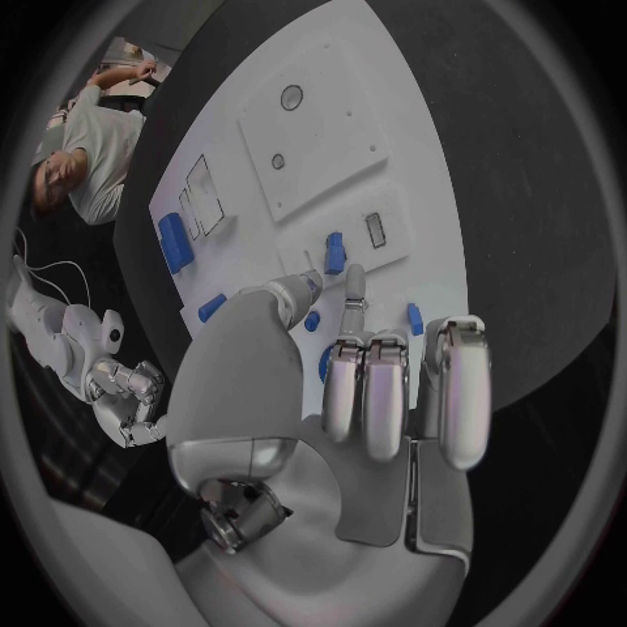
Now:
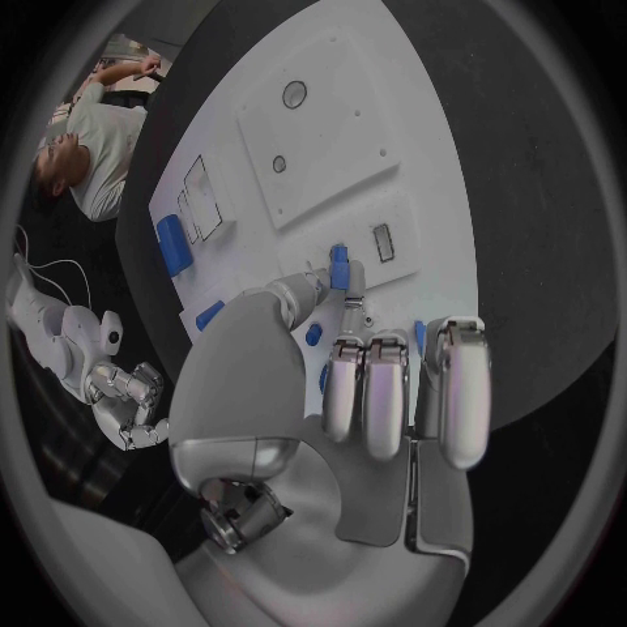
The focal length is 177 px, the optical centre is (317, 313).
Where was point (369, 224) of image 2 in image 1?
[361, 213]
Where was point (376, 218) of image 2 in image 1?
[368, 208]
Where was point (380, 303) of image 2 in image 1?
[374, 288]
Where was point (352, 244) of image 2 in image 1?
[346, 233]
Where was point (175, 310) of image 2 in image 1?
[176, 307]
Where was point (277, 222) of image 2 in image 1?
[276, 215]
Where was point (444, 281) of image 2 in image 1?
[434, 264]
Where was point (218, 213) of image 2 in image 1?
[221, 209]
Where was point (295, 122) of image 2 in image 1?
[293, 122]
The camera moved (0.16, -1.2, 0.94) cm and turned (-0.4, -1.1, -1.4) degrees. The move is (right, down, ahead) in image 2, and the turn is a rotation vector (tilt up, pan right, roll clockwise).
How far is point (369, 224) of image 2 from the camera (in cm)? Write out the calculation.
Same point in image 1: (361, 213)
Lens distortion: too large to triangulate
Estimated depth ≈ 12.5 cm
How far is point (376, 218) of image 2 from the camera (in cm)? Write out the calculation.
Same point in image 1: (368, 208)
Lens distortion: too large to triangulate
Estimated depth ≈ 12.2 cm
